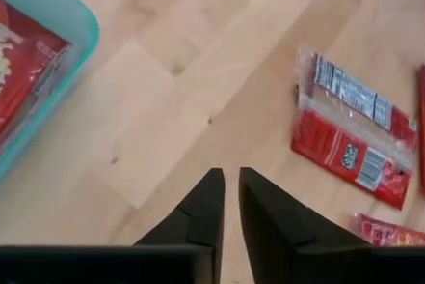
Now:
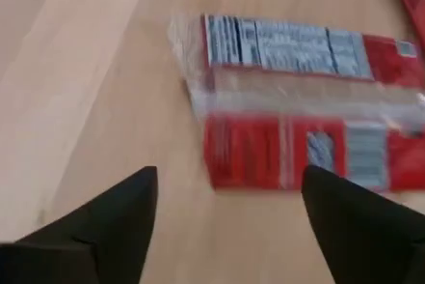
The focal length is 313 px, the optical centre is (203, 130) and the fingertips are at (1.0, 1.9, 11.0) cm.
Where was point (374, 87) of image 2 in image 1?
[389, 136]
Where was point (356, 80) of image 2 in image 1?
[381, 127]
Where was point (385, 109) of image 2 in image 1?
[390, 150]
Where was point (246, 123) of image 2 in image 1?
[321, 123]
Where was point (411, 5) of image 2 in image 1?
[424, 101]
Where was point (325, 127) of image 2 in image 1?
[357, 144]
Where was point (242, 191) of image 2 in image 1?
[304, 157]
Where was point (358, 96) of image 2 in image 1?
[380, 136]
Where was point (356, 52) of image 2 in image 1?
[386, 113]
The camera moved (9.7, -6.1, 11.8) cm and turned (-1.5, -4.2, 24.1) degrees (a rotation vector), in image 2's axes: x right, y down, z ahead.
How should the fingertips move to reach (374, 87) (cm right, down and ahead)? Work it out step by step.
In image 1: (389, 136)
Lens distortion: small
Without the rotation = (389, 136) rotated by (1.5, 4.2, -24.1) degrees = (405, 43)
Parallax in y = 43 − 87 = -44 px
Pixels from centre = 43 − 130 = -87 px
Depth = (focal length × move down − pixels from centre × move ahead) / parallax = (313 × (-6.1) − (-87) × 11.8) / (-44) = (-1909.3 − (-1026.6)) / (-44) = -882.7 / (-44) = 20.1 cm
Right of the camera = (x − centre x) × depth / focal length = (374 − 203) × 20.1 / 313 = 11.0 cm
Down from the camera = (y − centre y) × depth / focal length = (87 − 130) × 20.1 / 313 = -2.8 cm
Offset = (right, down, depth) − fingertips = (11.0, -2.8, 20.1) − (1.0, 1.9, 11.0) = (10.0, -4.7, 9.1) cm
Is that point where the fingertips would close? no
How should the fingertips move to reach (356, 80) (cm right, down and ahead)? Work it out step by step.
In image 1: (381, 127)
Lens distortion: small
Without the rotation = (381, 127) rotated by (1.5, 4.2, -24.1) degrees = (393, 38)
Parallax in y = 38 − 80 = -42 px
Pixels from centre = 38 − 130 = -92 px
Depth = (focal length × move down − pixels from centre × move ahead) / parallax = (313 × (-6.1) − (-92) × 11.8) / (-42) = (-1909.3 − (-1085.6)) / (-42) = -823.7 / (-42) = 19.6 cm
Right of the camera = (x − centre x) × depth / focal length = (356 − 203) × 19.6 / 313 = 9.6 cm
Down from the camera = (y − centre y) × depth / focal length = (80 − 130) × 19.6 / 313 = -3.1 cm
Offset = (right, down, depth) − fingertips = (9.6, -3.1, 19.6) − (1.0, 1.9, 11.0) = (8.6, -5.0, 8.6) cm
Is that point where the fingertips would close? no
